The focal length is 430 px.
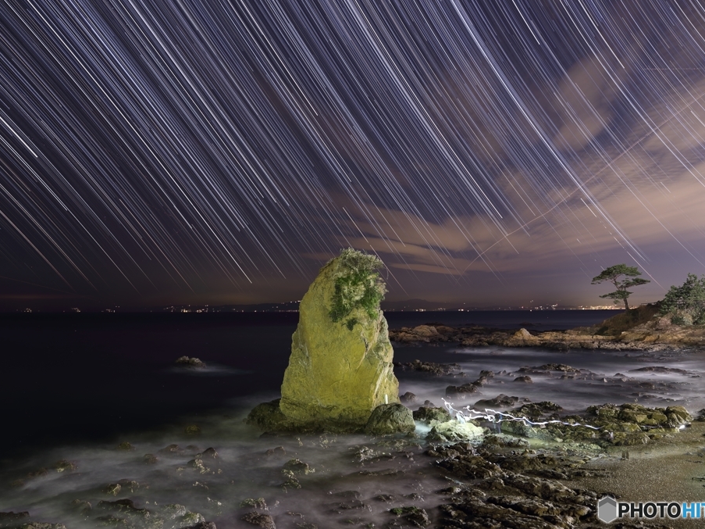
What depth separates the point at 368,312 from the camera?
1780 cm

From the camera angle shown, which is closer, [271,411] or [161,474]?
[161,474]

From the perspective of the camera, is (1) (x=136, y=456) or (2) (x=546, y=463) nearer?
(2) (x=546, y=463)

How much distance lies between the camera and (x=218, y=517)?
34.3ft

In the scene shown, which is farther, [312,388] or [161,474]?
[312,388]

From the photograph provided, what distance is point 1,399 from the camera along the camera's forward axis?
28.3 m

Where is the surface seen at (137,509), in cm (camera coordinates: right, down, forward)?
(-551, 626, 1079)

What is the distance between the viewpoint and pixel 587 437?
15.3m

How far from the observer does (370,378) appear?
17.5 m

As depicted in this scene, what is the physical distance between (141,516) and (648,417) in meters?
17.6

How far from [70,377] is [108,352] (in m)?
22.4

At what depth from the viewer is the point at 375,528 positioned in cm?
945

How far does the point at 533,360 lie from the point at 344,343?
3511cm

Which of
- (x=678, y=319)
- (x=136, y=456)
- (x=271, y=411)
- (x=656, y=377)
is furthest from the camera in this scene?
(x=678, y=319)

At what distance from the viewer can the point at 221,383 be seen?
1307 inches

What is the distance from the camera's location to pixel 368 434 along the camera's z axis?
636 inches

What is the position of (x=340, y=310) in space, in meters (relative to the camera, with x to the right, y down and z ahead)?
(-0.50, 1.90, 17.54)

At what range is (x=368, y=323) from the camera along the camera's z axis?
58.5 feet

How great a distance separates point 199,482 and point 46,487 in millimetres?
4803

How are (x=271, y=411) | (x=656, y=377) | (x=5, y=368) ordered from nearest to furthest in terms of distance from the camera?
(x=271, y=411) → (x=656, y=377) → (x=5, y=368)

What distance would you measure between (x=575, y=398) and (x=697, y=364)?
1672 cm

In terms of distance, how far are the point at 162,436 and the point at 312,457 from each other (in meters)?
7.97

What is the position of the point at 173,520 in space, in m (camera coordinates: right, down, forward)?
(-4.32, 6.17, 10.22)
